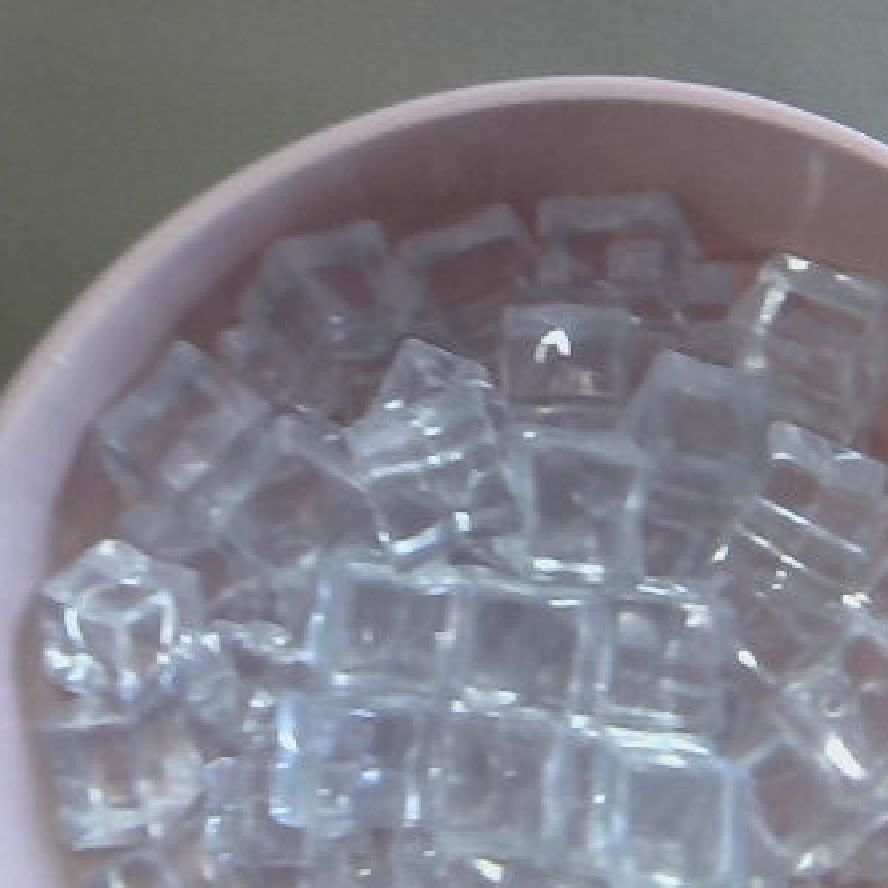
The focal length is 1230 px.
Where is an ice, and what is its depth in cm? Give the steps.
Position in the image: (121, 612)
Endpoints: (37, 604), (194, 638)
Apparent size = √((194 − 37)² + (638 − 604)²) = 161 px
Real size ≈ 2.9 cm
Depth = focal length × real size / apparent size = 1230 × 2.9 / 161 = 22.2 cm
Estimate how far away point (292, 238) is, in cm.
22.0
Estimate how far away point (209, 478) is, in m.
0.225
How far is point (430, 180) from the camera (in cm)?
21.2
